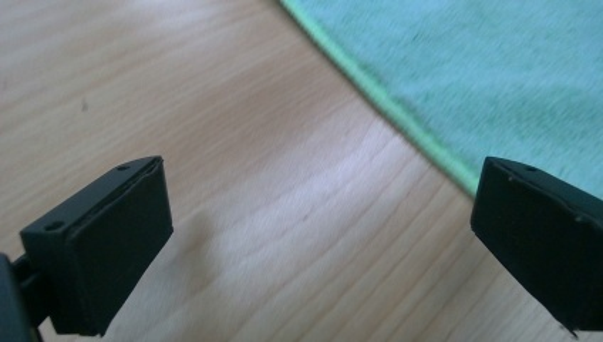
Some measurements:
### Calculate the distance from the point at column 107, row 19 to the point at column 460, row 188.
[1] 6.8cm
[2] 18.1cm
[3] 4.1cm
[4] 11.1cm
[2]

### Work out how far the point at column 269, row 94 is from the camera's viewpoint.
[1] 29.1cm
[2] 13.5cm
[2]

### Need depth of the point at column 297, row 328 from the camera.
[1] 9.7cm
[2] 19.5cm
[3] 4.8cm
[1]

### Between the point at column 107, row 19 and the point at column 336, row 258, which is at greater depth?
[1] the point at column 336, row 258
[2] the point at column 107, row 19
[2]

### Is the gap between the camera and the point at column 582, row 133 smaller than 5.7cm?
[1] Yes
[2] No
[2]

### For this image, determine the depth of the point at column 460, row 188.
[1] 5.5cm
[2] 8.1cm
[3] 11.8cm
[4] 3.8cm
[3]

